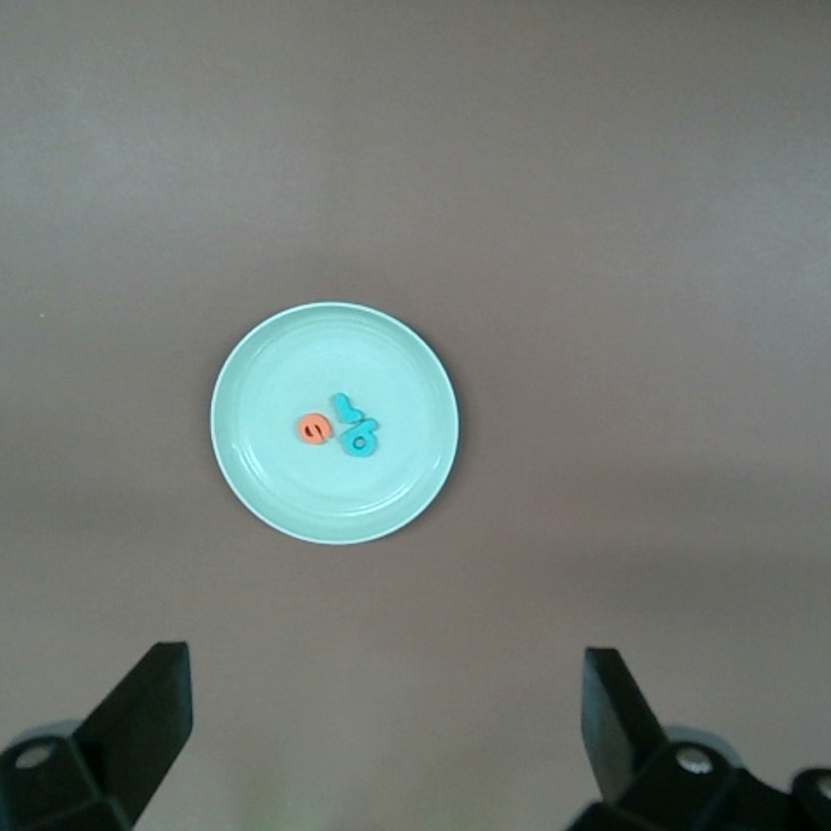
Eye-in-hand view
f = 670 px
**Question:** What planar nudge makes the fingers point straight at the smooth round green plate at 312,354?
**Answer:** Left 0.087 metres / up 0.067 metres.

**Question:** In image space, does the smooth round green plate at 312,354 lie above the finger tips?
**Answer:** Yes.

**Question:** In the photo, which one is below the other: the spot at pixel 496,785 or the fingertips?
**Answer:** The spot at pixel 496,785.

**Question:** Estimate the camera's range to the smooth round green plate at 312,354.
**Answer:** 0.544 metres.

